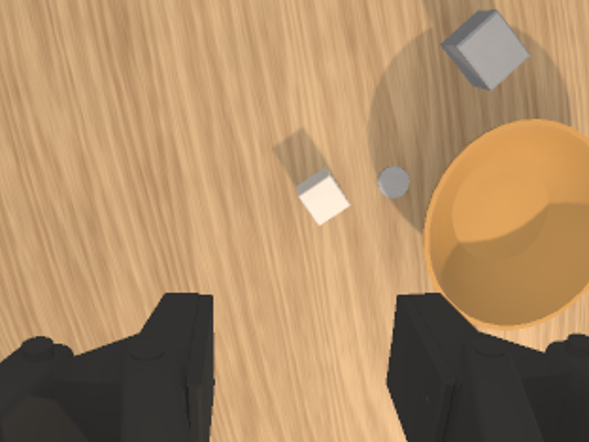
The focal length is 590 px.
Question: Judging from the image, how far is the cube at pixel (x=486, y=50) from the spot at pixel (x=301, y=303), in cm? Round it. Say it as you would aloud.
Answer: Eighteen centimetres.

Question: Judging from the image, how far is the bowl at pixel (x=520, y=223) from the block at pixel (x=321, y=197), in cm? Round it. Say it as you would aloud.
Answer: Thirteen centimetres.

Question: Judging from the image, how far is the spot at pixel (x=219, y=0) from the spot at pixel (x=410, y=135), in cm? Round it. Say it as you would aloud.
Answer: Thirteen centimetres.

Question: Judging from the image, how far is the coin at pixel (x=393, y=182) from the spot at pixel (x=484, y=106), in cm? Round it. Say it as you would aloud.
Answer: Seven centimetres.

Question: Judging from the image, how far is the spot at pixel (x=70, y=208) from the spot at pixel (x=259, y=172), in cm? Round it. Say it as you would aloud.
Answer: Eleven centimetres.

